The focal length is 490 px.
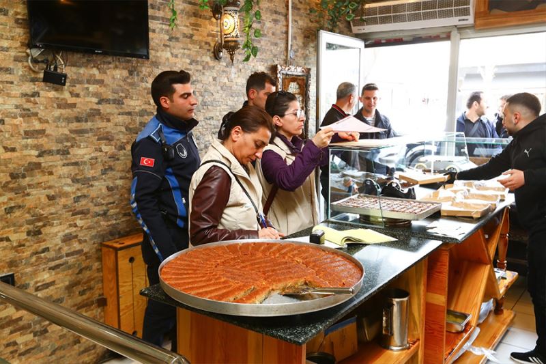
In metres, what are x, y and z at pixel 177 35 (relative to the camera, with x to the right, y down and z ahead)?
(-0.78, -1.20, 4.03)

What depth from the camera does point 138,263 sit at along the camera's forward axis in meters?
3.49

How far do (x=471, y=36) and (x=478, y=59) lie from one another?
0.33 m

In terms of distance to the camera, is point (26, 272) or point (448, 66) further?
point (448, 66)

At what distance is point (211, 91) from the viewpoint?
4422 millimetres

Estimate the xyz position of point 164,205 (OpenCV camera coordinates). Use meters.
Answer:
(-0.64, 0.14, 2.94)

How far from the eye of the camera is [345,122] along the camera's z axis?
2820 mm

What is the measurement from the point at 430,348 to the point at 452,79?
4.42m

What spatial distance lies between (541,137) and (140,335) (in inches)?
122

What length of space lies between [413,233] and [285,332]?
54.2 inches

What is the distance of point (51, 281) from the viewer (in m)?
3.19

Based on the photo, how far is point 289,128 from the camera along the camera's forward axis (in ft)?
10.0

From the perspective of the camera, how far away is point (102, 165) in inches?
136

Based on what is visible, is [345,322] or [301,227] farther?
[301,227]

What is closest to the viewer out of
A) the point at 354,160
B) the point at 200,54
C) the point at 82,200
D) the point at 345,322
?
the point at 345,322

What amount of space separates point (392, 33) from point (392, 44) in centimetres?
19

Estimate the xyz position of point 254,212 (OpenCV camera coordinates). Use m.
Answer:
(-0.09, 0.15, 2.43)

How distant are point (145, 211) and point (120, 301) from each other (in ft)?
3.14

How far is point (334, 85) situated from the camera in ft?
20.0

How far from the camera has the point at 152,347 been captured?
2.82 feet

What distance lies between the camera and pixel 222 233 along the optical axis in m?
2.19

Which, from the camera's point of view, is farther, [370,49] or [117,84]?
[370,49]

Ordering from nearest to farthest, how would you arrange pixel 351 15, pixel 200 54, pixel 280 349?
pixel 280 349 → pixel 200 54 → pixel 351 15
